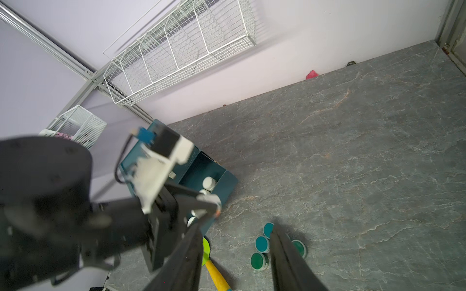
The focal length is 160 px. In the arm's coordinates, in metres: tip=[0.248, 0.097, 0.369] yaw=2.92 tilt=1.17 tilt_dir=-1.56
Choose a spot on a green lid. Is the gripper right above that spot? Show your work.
Green lid: pixel (258, 262)
Spot straight below the gripper: (315, 264)
Error right in the picture: about -0.120 m
Error up in the picture: about 0.004 m
Picture right, in the arm's axes = (cos(yaw), sin(yaw)) = (cos(2.92), sin(2.92)) = (-0.976, 0.220)
Picture up, in the arm's axes = (-sin(yaw), cos(yaw)) = (-0.220, -0.976)
Move = error right * picture right + error up * picture up = -0.120 * (-0.976, 0.220) + 0.004 * (-0.220, -0.976) = (0.116, -0.030) m
Target = tip + move = (0.248, 0.097) + (0.116, -0.030) = (0.364, 0.067) m
Length of the move = sqrt(0.116^2 + (-0.030)^2) = 0.120 m
Lined up (within 0.02 m)? 0.120 >= 0.02, so no
